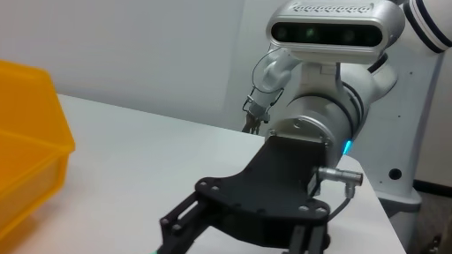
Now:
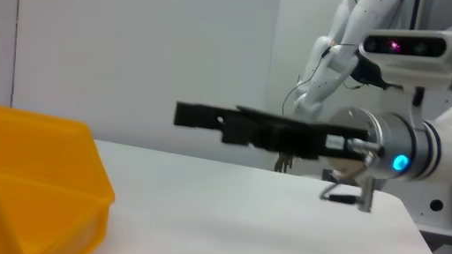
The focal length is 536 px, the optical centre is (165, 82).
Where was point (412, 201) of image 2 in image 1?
[372, 169]
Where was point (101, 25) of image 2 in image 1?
out of view
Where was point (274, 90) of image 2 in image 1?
[245, 58]
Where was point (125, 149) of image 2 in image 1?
[91, 105]
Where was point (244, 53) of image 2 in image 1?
[214, 13]
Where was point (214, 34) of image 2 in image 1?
out of view
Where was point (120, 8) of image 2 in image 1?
out of view
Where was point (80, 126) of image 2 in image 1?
[41, 73]
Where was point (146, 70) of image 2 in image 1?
[115, 27]
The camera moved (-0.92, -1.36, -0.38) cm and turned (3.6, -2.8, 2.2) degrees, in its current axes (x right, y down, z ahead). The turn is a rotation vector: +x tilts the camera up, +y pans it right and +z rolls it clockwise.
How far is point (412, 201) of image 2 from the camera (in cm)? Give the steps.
In image 1: (372, 169)
Lens distortion: small
Corrected for the turn = (372, 169) rotated by (-3.6, 2.8, -2.2) degrees = (409, 197)
Shift in y = 197 - 201 = -4 px, too small to triangulate
Estimated depth: about 203.5 cm
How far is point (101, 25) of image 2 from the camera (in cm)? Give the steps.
In image 1: out of view, so can't triangulate
Estimated depth: about 85.4 cm
